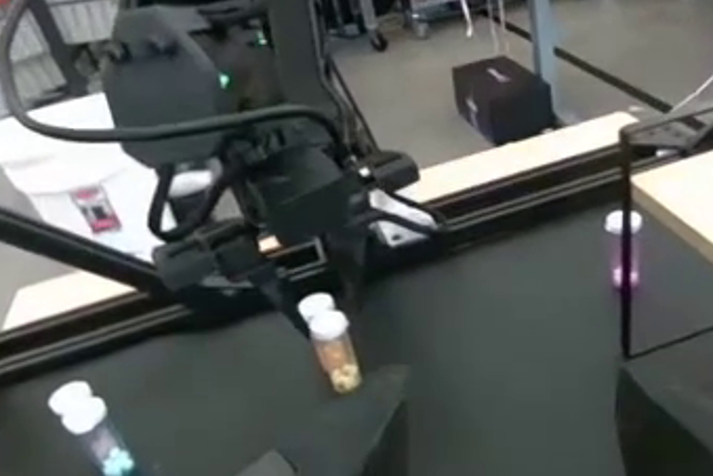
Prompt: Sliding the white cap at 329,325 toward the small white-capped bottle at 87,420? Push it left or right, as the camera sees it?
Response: Left

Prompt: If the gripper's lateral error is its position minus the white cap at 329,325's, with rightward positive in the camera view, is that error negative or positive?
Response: Positive

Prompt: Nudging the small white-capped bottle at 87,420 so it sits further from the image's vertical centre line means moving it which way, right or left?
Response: Left

